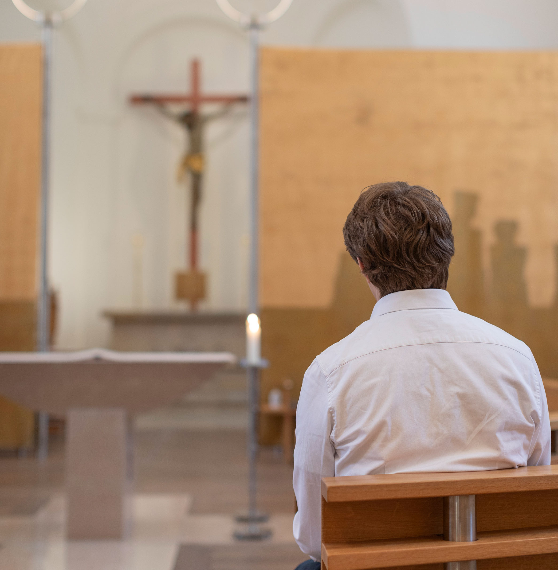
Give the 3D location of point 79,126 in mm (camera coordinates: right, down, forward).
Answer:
(-1762, -1399, 5410)

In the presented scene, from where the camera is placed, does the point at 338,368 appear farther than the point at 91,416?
No

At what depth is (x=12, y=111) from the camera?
440 centimetres

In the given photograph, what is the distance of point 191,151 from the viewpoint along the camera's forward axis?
574 cm

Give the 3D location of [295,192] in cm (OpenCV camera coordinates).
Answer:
(11, -65, 434)

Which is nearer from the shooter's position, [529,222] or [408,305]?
[408,305]

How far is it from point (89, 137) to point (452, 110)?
314cm

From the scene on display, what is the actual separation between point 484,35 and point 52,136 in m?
3.51

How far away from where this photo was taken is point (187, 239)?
5.76 meters

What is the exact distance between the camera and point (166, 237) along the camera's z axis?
18.9 ft

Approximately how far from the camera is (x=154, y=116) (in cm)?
580

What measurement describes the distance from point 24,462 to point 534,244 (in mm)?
3809

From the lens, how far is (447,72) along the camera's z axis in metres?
4.35

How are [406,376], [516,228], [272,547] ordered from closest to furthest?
[406,376] < [272,547] < [516,228]

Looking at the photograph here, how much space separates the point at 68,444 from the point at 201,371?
2.17ft

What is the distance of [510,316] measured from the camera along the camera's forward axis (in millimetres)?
4285

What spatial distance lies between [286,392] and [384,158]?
178cm

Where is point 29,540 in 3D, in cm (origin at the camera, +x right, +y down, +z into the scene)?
(-109, 111, 267)

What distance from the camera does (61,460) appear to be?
4.16m

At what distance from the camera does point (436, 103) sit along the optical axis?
435 cm

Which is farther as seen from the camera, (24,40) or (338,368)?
(24,40)

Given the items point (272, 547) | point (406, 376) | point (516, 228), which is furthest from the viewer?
point (516, 228)

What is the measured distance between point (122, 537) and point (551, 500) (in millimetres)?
2133
